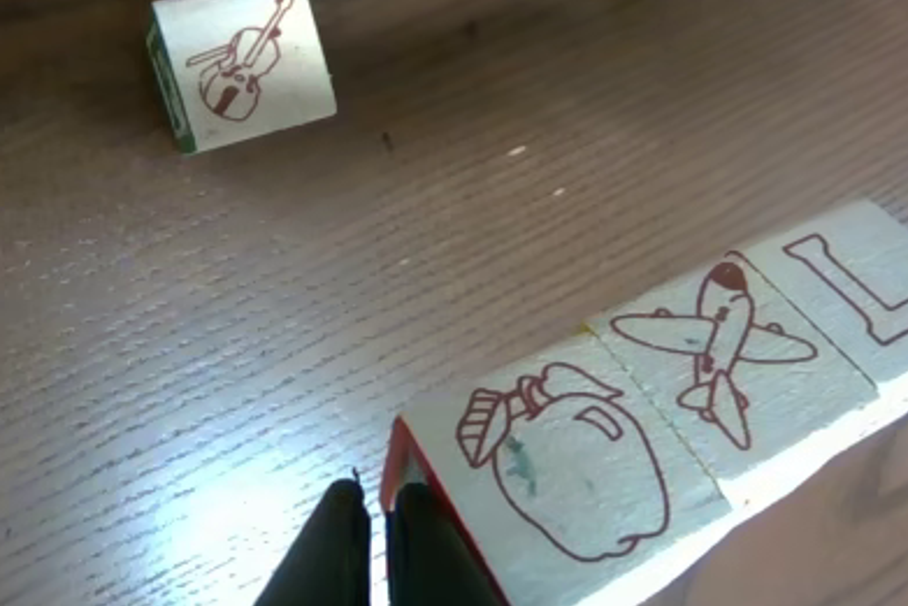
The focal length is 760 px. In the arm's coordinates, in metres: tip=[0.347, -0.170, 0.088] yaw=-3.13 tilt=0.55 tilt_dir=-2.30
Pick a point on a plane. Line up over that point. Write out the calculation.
Plane: pixel (714, 351)
Going straight down, the gripper lands at: (227, 370)
Error right in the picture: about 0.044 m
Error up in the picture: about 0.020 m
Picture right, in the arm's axes = (cos(yaw), sin(yaw)) = (cos(-3.13), sin(-3.13)) = (-1.000, -0.012)
Picture up, in the arm's axes = (-sin(yaw), cos(yaw)) = (0.012, -1.000)
Move = error right * picture right + error up * picture up = 0.044 * (-1.000, -0.012) + 0.020 * (0.012, -1.000) = (-0.044, -0.021) m
New position = tip + move = (0.347, -0.170) + (-0.044, -0.021) = (0.303, -0.191) m
Distance to move = sqrt((-0.044)^2 + (-0.021)^2) = 0.049 m
Lined up already (within 0.02 m)? 0.049 >= 0.02, so no
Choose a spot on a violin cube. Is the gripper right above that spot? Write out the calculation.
Violin cube: pixel (242, 61)
Going straight down, the gripper lands at: (227, 370)
Error right in the picture: about -0.003 m
Error up in the picture: about 0.068 m
Picture right, in the arm's axes = (cos(yaw), sin(yaw)) = (cos(-3.13), sin(-3.13)) = (-1.000, -0.012)
Picture up, in the arm's axes = (-sin(yaw), cos(yaw)) = (0.012, -1.000)
Move = error right * picture right + error up * picture up = -0.003 * (-1.000, -0.012) + 0.068 * (0.012, -1.000) = (0.004, -0.068) m
New position = tip + move = (0.347, -0.170) + (0.004, -0.068) = (0.351, -0.238) m
Distance to move = sqrt(0.004^2 + (-0.068)^2) = 0.068 m
Lined up (within 0.02 m)? 0.068 >= 0.02, so no
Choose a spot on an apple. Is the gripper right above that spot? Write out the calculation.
Apple: pixel (586, 474)
Going straight down, the gripper lands at: (227, 370)
Error right in the picture: about 0.020 m
Error up in the picture: about 0.008 m, ignoring height (the point only appears below the landing spot because of the viewpoint)
Picture right, in the arm's axes = (cos(yaw), sin(yaw)) = (cos(-3.13), sin(-3.13)) = (-1.000, -0.012)
Picture up, in the arm's axes = (-sin(yaw), cos(yaw)) = (0.012, -1.000)
Move = error right * picture right + error up * picture up = 0.020 * (-1.000, -0.012) + 0.008 * (0.012, -1.000) = (-0.020, -0.008) m
New position = tip + move = (0.347, -0.170) + (-0.020, -0.008) = (0.327, -0.178) m
Distance to move = sqrt((-0.020)^2 + (-0.008)^2) = 0.022 m
Lined up (within 0.02 m)? 0.022 >= 0.02, so no
